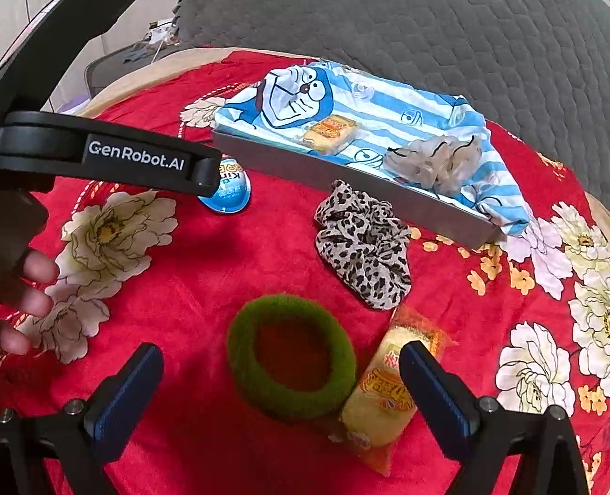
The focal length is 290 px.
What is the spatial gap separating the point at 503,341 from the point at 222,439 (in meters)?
0.217

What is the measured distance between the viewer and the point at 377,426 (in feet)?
0.425

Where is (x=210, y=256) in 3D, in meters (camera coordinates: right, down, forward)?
(-0.075, 0.007, 0.218)

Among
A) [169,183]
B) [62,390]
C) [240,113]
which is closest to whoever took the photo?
[169,183]

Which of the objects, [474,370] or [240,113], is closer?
[474,370]

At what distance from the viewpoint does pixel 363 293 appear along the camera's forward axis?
0.188m

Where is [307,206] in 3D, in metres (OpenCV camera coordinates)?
(0.002, -0.037, 0.260)

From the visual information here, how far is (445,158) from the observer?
25.5 cm

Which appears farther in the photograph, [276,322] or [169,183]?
[276,322]

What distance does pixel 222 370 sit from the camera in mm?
161

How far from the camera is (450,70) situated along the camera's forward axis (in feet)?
1.626

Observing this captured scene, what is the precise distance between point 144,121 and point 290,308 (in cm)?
32.9

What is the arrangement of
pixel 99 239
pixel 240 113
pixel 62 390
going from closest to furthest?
pixel 62 390
pixel 99 239
pixel 240 113

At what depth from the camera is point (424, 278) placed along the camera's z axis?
218mm

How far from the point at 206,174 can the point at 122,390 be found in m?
0.081

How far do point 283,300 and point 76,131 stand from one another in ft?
0.477

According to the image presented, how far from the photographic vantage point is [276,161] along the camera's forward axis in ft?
0.896

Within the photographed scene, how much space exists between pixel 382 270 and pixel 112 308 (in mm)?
199

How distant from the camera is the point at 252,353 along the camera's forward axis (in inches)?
6.22

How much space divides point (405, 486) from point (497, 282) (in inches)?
7.28

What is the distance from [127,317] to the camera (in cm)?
17.4

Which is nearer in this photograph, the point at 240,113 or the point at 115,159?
the point at 115,159

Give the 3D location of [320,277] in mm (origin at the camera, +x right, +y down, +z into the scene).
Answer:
(12, 22, 212)
